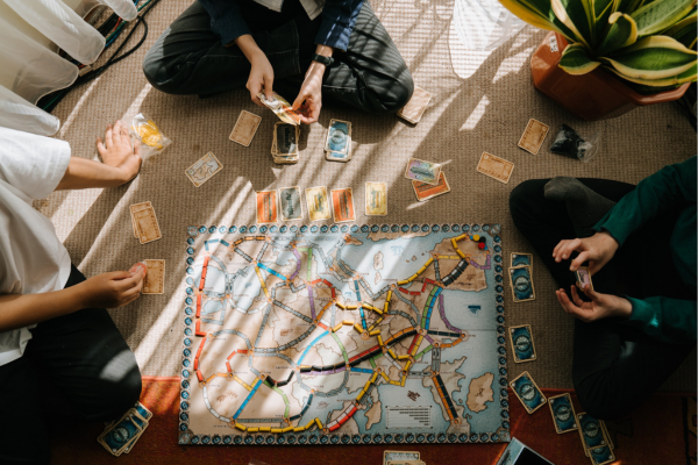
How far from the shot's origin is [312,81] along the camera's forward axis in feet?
4.67

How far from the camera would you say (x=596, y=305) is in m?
1.24

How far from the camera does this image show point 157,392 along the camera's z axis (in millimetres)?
1424

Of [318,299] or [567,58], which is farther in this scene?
[318,299]

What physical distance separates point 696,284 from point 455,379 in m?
0.72

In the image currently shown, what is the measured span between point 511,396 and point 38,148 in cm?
153

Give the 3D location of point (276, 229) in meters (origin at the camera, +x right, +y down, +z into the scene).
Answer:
(-0.25, -0.01, 1.50)

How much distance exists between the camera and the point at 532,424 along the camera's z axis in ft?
4.59

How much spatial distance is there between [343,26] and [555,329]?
1200 millimetres

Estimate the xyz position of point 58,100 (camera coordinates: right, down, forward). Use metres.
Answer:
(-1.05, -0.48, 1.61)

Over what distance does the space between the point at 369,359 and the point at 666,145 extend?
127 centimetres

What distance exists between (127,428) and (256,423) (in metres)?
0.41

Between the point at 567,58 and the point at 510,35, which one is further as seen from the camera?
the point at 510,35

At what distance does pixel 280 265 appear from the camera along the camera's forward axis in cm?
148

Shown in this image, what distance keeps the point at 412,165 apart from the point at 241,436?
1.05 m

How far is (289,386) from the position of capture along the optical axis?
1.41 metres

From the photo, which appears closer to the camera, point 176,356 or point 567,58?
point 567,58

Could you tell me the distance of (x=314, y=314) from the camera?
1.45 m

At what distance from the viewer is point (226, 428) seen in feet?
4.58

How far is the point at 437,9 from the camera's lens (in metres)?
1.66

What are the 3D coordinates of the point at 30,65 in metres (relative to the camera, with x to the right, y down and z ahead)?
(-1.02, -0.53, 1.42)
